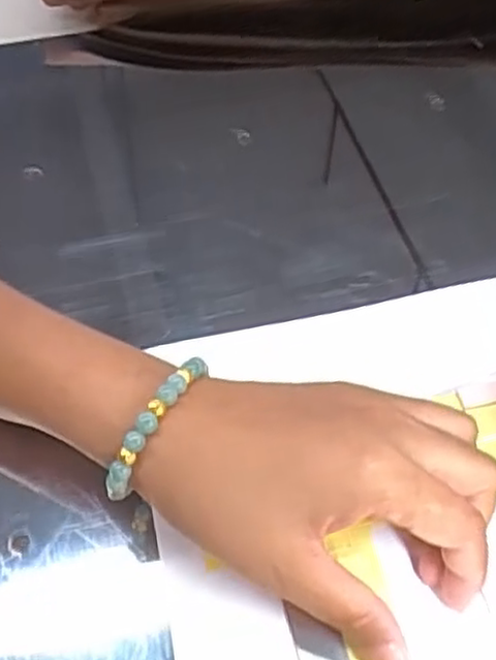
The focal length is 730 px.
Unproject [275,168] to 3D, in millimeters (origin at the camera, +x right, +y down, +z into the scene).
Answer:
(15, -91, 417)

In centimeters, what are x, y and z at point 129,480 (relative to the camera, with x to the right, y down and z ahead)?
(-4.1, 5.3, 25.3)

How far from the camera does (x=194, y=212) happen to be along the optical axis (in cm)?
40.0

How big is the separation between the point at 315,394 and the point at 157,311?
0.375ft

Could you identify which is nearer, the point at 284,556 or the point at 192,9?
the point at 284,556

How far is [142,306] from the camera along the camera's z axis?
0.364 meters

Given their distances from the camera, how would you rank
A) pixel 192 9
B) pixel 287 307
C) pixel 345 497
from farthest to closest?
1. pixel 192 9
2. pixel 287 307
3. pixel 345 497

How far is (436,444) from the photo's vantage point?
0.267 metres

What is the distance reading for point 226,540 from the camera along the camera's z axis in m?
0.250

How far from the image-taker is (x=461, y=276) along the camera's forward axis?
1.205ft

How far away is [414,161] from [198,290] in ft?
0.508

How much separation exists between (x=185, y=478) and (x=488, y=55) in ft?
1.425

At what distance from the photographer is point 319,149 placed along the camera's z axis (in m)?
0.418

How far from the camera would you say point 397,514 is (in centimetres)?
24.7

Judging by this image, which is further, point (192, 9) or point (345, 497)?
point (192, 9)

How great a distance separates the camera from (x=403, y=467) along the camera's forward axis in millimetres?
244

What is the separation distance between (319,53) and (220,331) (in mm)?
266

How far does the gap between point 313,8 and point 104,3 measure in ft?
0.455

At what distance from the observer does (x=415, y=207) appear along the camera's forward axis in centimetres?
40.3

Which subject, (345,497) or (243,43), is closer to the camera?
(345,497)

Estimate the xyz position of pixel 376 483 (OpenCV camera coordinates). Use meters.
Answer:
(0.042, 0.051, 0.241)

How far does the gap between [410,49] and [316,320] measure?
0.270 metres

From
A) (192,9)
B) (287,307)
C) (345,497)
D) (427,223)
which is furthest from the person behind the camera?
(192,9)
